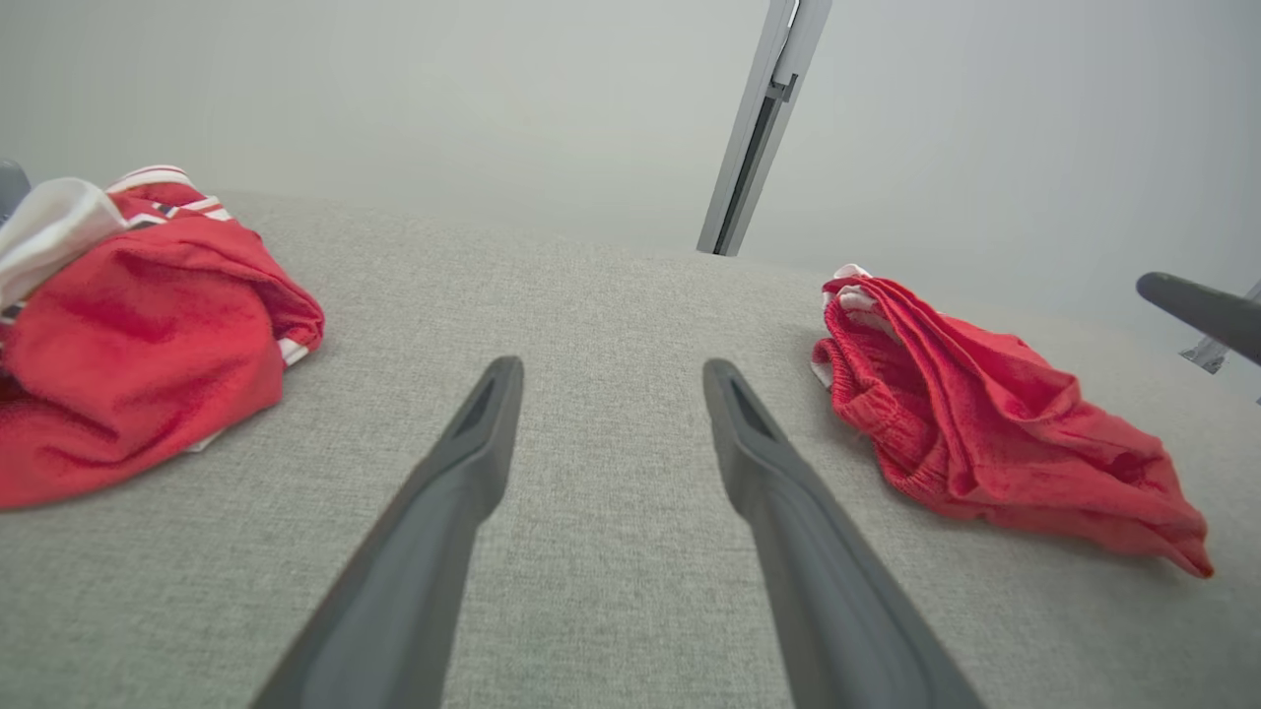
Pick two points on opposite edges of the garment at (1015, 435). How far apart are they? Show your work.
Real size ≈ 7.6 cm
Edges: (977, 519), (1048, 363)
Size in the image = sqrt((1048 - 977)^2 + (519 - 363)^2) = 171 px
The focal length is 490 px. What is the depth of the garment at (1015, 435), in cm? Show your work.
Distance from the camera = focal length * real size / size in the image = 490 * 7.6 / 171 = 21.8 cm
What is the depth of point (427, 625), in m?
0.061
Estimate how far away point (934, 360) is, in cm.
22.1
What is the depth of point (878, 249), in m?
0.778
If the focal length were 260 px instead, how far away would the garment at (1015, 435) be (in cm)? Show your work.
Distance from the camera = focal length * real size / size in the image = 260 * 7.6 / 171 = 11.6 cm
